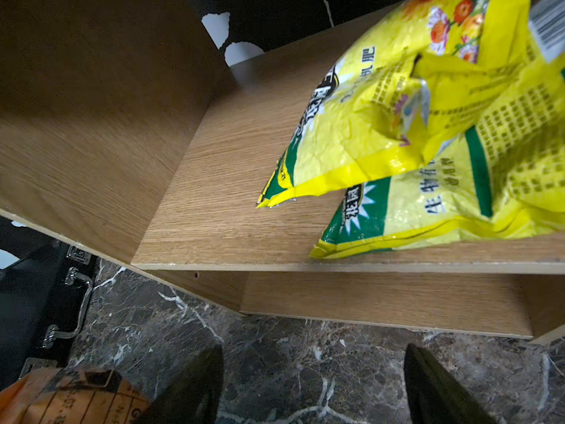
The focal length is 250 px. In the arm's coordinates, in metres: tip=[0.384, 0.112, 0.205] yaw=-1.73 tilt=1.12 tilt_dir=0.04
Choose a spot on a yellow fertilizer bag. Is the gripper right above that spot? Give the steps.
Yellow fertilizer bag: at (558, 161)
Spot straight below the gripper: (387, 387)
Gap right in the picture ≈ 0.090 m
Gap up in the picture ≈ 0.043 m
Picture right, in the arm's axes = (cos(yaw), sin(yaw)) = (cos(-1.73), sin(-1.73)) = (-0.159, -0.987)
Picture up, in the arm's axes = (-sin(yaw), cos(yaw)) = (0.987, -0.159)
Move = gap right · picture right + gap up · picture up = 0.090 · (-0.159, -0.987) + 0.043 · (0.987, -0.159) = (0.028, -0.096) m
Goal = tip + move = (0.384, 0.112) + (0.028, -0.096) = (0.412, 0.016) m
Length of the move = √(0.028² + (-0.096)²) = 0.100 m
Lined up (within 0.02 m)? 0.100 ≥ 0.02, so no
